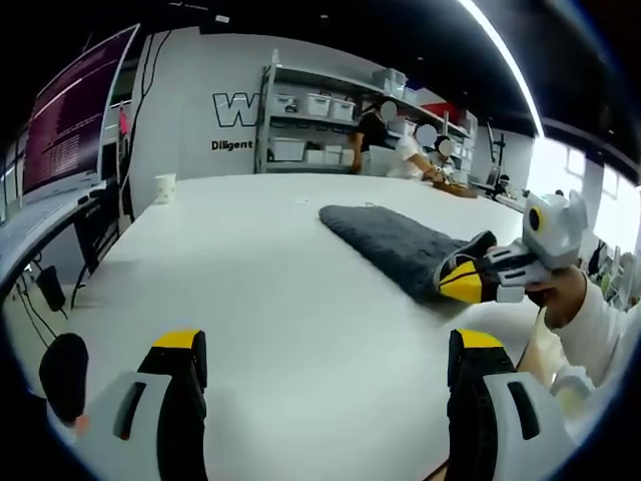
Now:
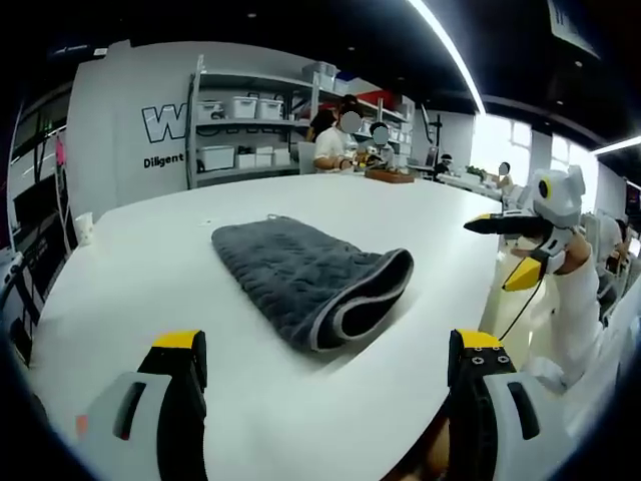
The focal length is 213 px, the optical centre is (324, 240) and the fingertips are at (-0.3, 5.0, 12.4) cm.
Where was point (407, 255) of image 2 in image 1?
[491, 235]
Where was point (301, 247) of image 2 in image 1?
[410, 229]
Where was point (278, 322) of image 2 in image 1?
[407, 281]
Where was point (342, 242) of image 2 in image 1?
[439, 232]
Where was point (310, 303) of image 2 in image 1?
[434, 267]
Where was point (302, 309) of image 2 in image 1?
[427, 270]
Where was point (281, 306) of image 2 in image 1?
[411, 268]
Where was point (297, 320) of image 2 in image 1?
[426, 279]
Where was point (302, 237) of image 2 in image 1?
[407, 224]
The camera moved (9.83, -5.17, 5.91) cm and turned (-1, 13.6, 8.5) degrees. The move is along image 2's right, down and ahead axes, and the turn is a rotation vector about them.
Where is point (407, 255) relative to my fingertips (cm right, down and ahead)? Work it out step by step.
Match in image 1: (491, 235)
Lens distortion: too large to triangulate
Estimated depth ≈ 25.9 cm
Right of the camera ≈ 10.7 cm
Down from the camera ≈ 2.0 cm
Offset = (right, down, depth) - fingertips = (10.7, 2.0, 25.9) - (-0.3, 5.0, 12.4) = (11.0, -3.0, 13.5) cm
Between the fingers? no
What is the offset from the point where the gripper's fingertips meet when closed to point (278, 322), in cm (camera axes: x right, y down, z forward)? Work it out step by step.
Match in image 1: (407, 281)
Lens distortion: too large to triangulate
Estimated depth ≈ 21.0 cm
Right of the camera ≈ -4.8 cm
Down from the camera ≈ 8.7 cm
Offset = (right, down, depth) - fingertips = (-4.8, 8.7, 21.0) - (-0.3, 5.0, 12.4) = (-4.5, 3.7, 8.6) cm
Between the fingers? no
